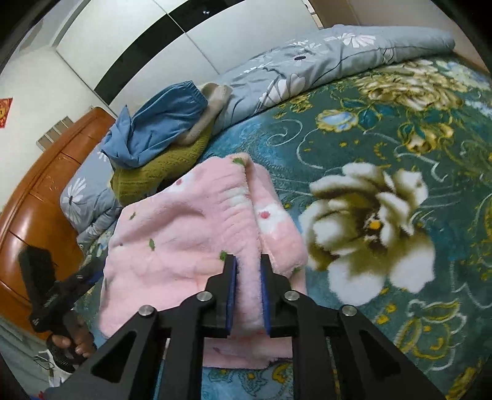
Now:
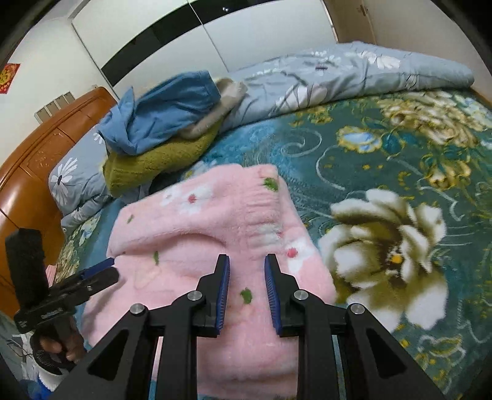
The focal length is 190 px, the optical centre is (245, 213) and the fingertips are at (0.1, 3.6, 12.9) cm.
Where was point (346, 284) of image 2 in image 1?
[325, 253]
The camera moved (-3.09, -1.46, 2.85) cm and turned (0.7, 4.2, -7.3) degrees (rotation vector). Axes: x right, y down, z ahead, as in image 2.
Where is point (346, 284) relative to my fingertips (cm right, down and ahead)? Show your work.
Match in image 1: (325, 253)
Lens distortion: too large to triangulate
Estimated depth ≈ 14.4 cm
Right of the camera ≈ 9.0 cm
Down from the camera ≈ 6.4 cm
From the fingertips = (right, down, depth) - fingertips = (9.0, 6.4, 14.4) - (0.1, 3.6, 12.9) = (8.9, 2.8, 1.5) cm
Between the fingers? no
